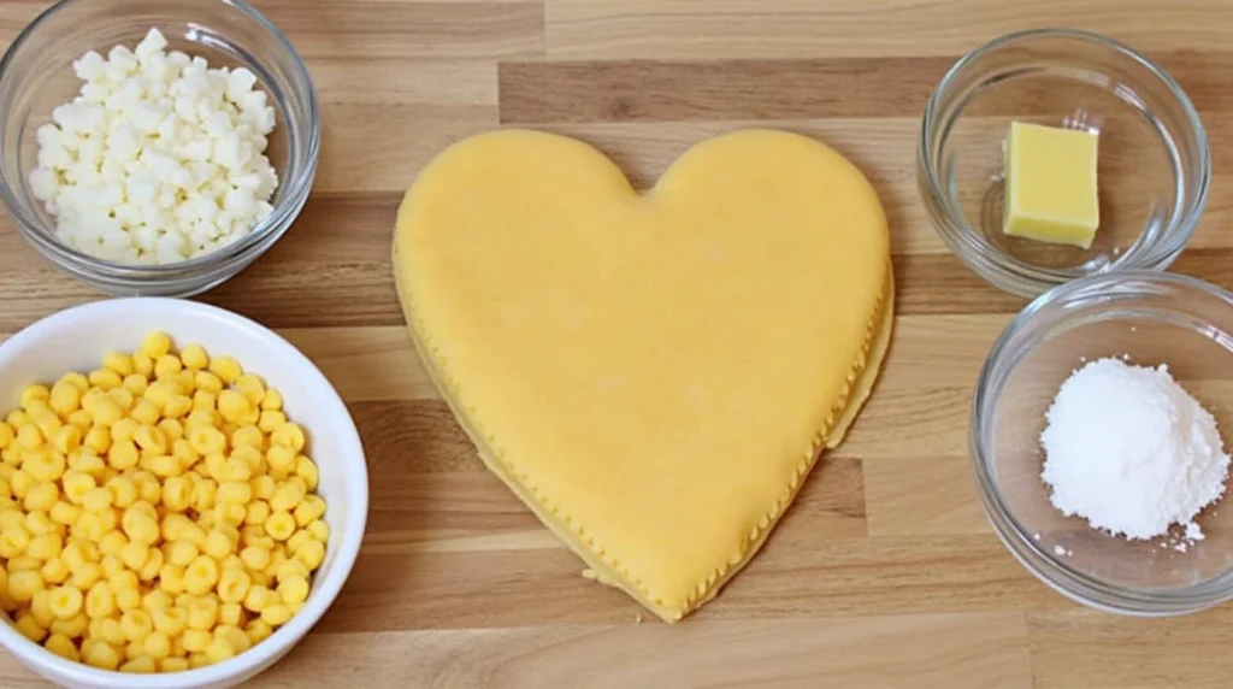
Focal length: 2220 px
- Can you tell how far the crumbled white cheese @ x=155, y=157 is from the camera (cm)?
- 65.6 cm
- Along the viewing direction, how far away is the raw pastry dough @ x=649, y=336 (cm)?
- 66.4 cm
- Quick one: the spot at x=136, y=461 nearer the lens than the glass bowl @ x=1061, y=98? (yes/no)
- yes
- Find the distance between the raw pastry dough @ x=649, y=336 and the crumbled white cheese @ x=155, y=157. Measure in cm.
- 15.5 cm
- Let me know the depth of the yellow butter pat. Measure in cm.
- 69.5 cm
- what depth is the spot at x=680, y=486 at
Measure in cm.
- 64.8 cm
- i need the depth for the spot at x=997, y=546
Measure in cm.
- 66.7 cm
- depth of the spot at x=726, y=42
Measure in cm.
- 72.5 cm
